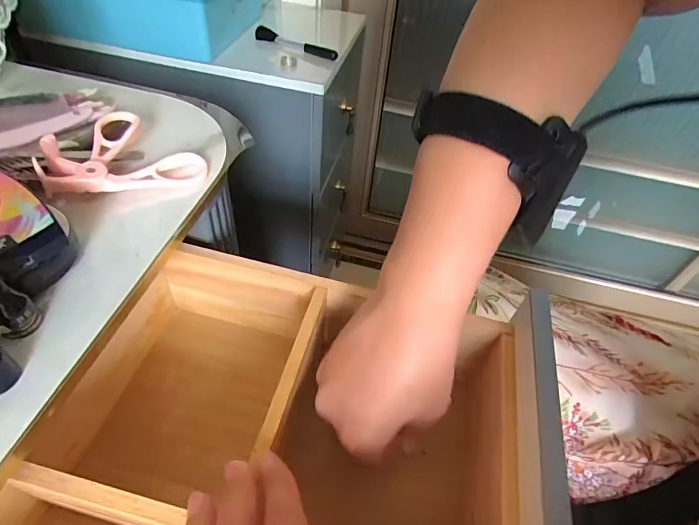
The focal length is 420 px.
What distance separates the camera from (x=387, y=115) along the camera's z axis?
0.938 meters

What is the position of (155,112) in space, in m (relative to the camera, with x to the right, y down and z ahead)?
(-0.159, -0.122, 0.346)

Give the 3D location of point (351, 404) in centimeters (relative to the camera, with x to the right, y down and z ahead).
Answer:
(0.1, 7.5, 22.3)

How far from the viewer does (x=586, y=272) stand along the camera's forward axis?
3.316 ft

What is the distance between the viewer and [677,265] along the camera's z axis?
95.9 cm

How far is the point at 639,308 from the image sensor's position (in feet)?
3.407

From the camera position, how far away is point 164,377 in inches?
12.54

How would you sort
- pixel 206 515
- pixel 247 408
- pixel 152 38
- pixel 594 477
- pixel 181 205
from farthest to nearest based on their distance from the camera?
pixel 152 38 > pixel 594 477 > pixel 247 408 > pixel 181 205 > pixel 206 515

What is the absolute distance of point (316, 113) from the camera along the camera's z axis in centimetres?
55.1

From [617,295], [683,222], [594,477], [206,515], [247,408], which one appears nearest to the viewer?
[206,515]

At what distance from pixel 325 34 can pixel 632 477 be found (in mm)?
746

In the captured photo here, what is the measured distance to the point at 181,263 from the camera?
31.1 centimetres

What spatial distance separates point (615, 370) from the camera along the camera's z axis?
373 millimetres

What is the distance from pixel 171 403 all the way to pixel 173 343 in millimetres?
51

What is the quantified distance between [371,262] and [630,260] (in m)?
0.617

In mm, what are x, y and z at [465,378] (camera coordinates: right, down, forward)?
(87, 87, 319)

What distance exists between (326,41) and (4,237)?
0.680 meters

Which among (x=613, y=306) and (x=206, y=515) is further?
(x=613, y=306)

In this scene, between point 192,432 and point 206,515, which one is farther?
point 192,432

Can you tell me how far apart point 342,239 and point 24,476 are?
1.000 m

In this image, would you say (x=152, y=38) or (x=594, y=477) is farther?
(x=152, y=38)

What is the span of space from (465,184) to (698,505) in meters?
0.292

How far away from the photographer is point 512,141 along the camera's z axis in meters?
0.196
